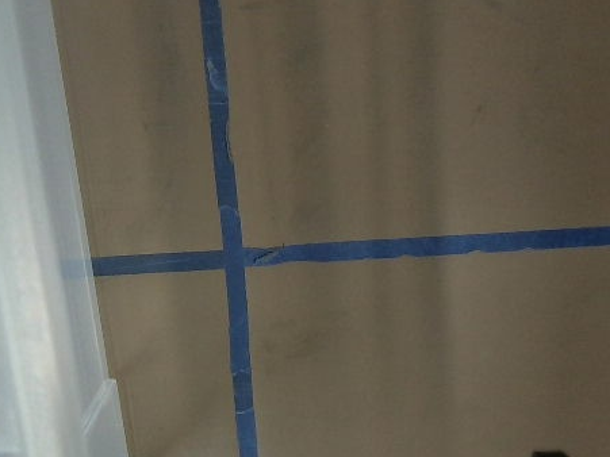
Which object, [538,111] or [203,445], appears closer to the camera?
[538,111]

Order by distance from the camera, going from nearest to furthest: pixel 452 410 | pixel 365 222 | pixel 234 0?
pixel 234 0 < pixel 365 222 < pixel 452 410

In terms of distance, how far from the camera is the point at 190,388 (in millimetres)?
330

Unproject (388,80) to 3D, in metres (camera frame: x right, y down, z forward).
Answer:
(0.040, -0.070, 0.300)

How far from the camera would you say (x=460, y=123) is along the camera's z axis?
1.000ft

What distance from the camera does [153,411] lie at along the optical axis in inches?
13.08

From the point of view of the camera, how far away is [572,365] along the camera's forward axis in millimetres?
330

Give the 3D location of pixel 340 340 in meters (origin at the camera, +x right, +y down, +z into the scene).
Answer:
(0.018, 0.058, 0.326)

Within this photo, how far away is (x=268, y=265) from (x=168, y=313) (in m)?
0.058

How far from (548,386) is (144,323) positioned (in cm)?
21.4

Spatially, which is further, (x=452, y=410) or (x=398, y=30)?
(x=452, y=410)

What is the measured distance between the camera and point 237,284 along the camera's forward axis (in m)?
0.319

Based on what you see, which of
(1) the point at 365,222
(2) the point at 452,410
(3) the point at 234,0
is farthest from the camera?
(2) the point at 452,410

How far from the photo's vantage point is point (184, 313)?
322mm

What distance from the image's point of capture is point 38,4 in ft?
0.948

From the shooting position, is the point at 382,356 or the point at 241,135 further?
the point at 382,356

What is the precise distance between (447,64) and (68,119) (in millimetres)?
182

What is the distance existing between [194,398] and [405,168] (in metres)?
0.162

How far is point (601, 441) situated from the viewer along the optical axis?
0.339 meters

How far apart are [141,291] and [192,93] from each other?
0.103m

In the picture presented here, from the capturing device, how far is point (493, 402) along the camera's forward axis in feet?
1.095

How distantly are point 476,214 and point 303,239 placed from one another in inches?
3.40

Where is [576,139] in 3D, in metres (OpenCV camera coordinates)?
(0.131, -0.043, 0.307)
